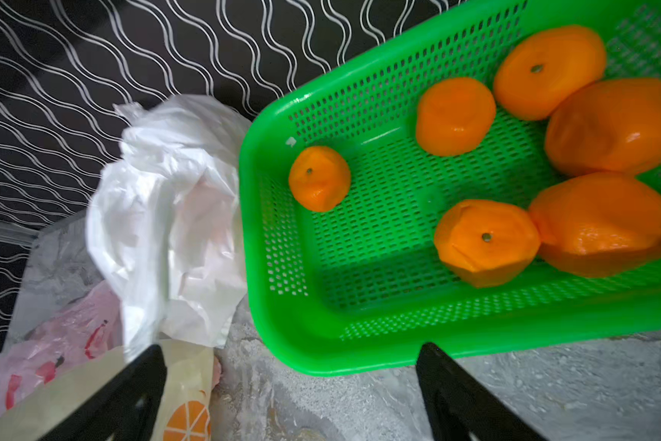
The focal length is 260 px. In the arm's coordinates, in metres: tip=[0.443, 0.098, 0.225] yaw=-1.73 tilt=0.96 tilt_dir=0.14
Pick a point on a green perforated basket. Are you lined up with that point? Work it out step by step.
Green perforated basket: at (355, 292)
Spot straight below the gripper: (355, 351)
Error right in the picture ≈ -0.013 m
Error up in the picture ≈ 0.054 m
Picture right, in the arm's axes = (cos(yaw), sin(yaw)) = (cos(-1.73), sin(-1.73)) = (-0.159, -0.987)
Picture up, in the arm's axes = (-sin(yaw), cos(yaw)) = (0.987, -0.159)
Move = error right · picture right + error up · picture up = -0.013 · (-0.159, -0.987) + 0.054 · (0.987, -0.159) = (0.055, 0.004) m
Goal = tip + move = (0.443, 0.098) + (0.055, 0.004) = (0.498, 0.102) m
Distance to move = √(0.055² + 0.004²) = 0.055 m
Lined up (within 0.02 m)? 0.055 ≥ 0.02, so no
